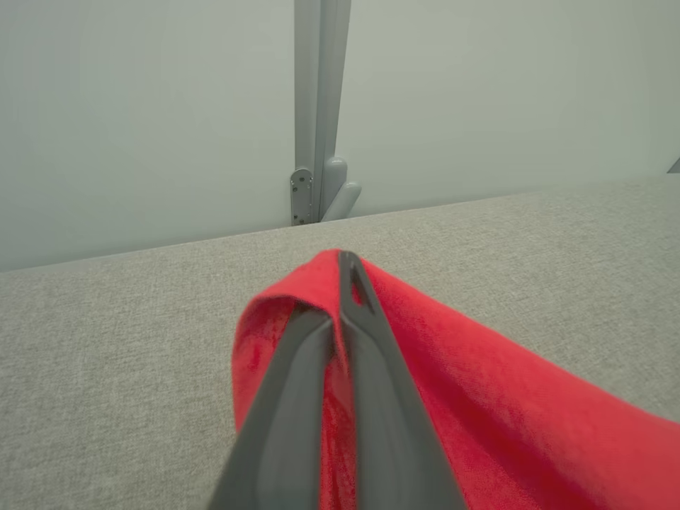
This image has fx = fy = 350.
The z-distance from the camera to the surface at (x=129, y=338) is 18 centimeters.
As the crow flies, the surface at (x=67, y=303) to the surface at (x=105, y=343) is 4 centimeters.
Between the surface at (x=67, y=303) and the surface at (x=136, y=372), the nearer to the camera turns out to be the surface at (x=136, y=372).
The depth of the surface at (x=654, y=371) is 20 centimeters.
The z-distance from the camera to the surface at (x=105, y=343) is 17 centimeters.
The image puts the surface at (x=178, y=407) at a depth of 15 centimeters.
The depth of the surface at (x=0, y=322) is 18 centimeters.
